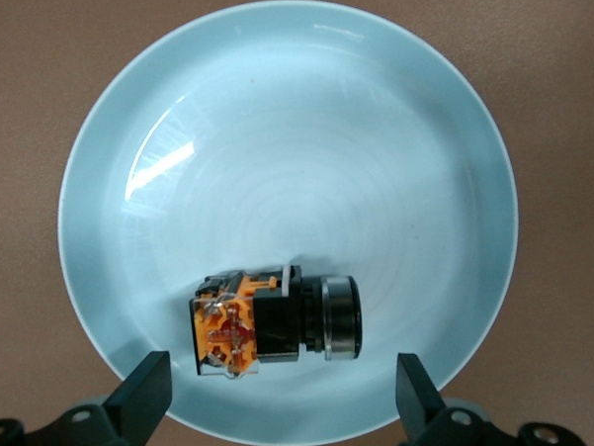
the light blue plate at (x=285, y=135) z distance from camera - 6.4 inches.
sensor-to-orange switch at (x=275, y=323) distance - 5.8 inches.
the orange switch at (x=275, y=323)–the surface at (x=592, y=171) distance - 6.5 inches.
the surface at (x=86, y=16) depth value - 6.1 inches.
depth at the surface at (x=76, y=346) - 7.1 inches.
camera range to the surface at (x=224, y=178) - 6.5 inches.
direct distance the surface at (x=76, y=346)–the light blue plate at (x=285, y=135) - 5.4 inches.
the surface at (x=374, y=378) depth value - 7.2 inches.
